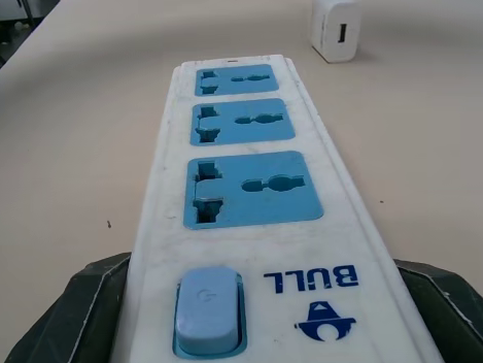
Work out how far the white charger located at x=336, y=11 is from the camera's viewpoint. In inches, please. 10.0
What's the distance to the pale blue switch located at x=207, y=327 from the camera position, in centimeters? 6.5
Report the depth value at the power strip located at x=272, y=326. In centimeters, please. 6.8
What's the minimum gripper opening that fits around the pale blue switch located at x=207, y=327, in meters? 0.010
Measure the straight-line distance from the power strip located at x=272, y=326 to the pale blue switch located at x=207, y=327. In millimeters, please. 11
